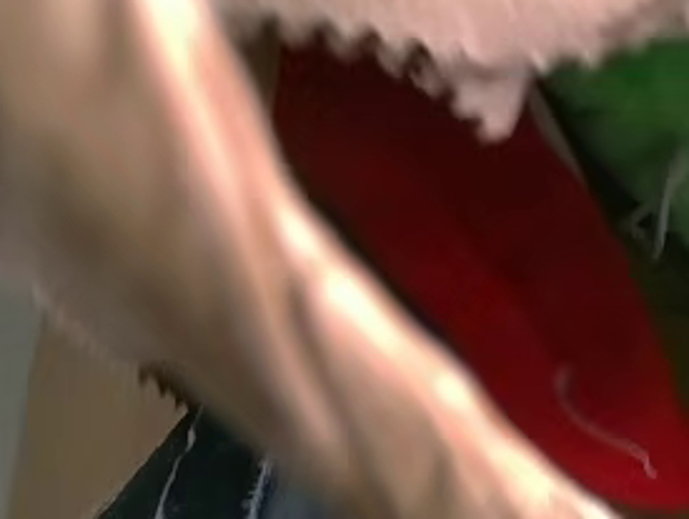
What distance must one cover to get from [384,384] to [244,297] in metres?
0.011

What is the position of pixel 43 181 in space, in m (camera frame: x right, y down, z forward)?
(-0.018, -0.005, 0.063)

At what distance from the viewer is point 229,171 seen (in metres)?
0.065

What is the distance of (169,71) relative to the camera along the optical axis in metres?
0.063

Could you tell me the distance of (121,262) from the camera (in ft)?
0.212

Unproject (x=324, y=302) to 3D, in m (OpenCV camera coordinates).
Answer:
(-0.001, 0.003, 0.066)

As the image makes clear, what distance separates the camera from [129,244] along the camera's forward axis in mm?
64

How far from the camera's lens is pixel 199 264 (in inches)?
2.55

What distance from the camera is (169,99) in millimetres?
63

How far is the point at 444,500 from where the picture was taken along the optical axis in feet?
0.210

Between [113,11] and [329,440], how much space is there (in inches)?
1.17

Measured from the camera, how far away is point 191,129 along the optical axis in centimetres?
6.4
